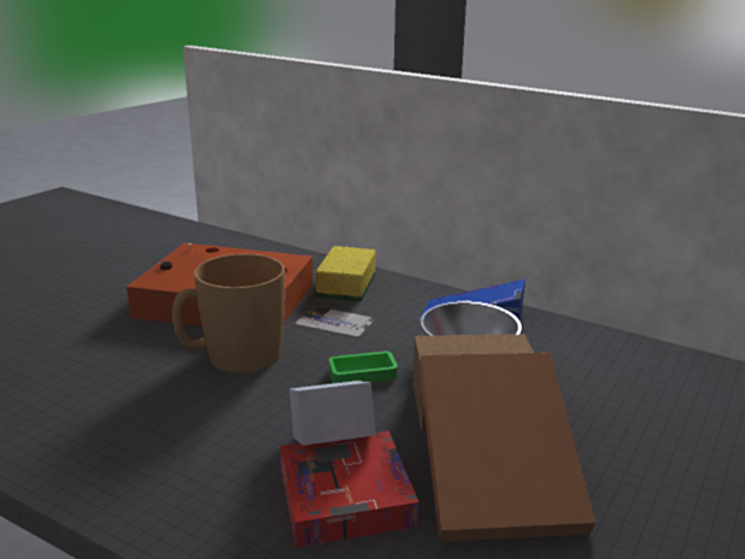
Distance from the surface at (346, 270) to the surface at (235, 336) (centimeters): 23.2
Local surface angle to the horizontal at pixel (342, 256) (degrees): 0
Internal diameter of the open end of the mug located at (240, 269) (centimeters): 9.0
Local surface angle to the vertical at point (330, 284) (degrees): 0
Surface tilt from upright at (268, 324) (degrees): 5
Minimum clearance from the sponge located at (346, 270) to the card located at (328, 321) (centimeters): 2.8
